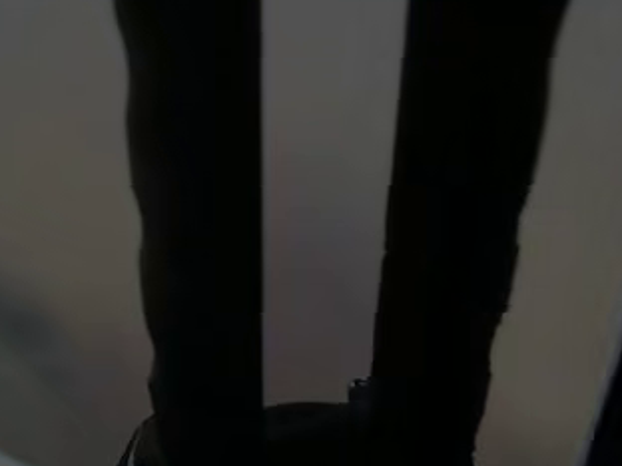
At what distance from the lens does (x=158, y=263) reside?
0.06 m

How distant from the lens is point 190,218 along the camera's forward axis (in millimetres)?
60

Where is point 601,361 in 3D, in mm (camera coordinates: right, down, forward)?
(122, 55, 360)

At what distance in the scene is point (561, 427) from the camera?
0.40 metres

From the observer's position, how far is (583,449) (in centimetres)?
39.8

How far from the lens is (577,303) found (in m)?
0.35

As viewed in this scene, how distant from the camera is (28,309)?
560 millimetres

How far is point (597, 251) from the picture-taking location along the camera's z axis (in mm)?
325

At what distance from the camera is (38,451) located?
0.73 m

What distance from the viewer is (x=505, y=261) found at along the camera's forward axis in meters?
0.07
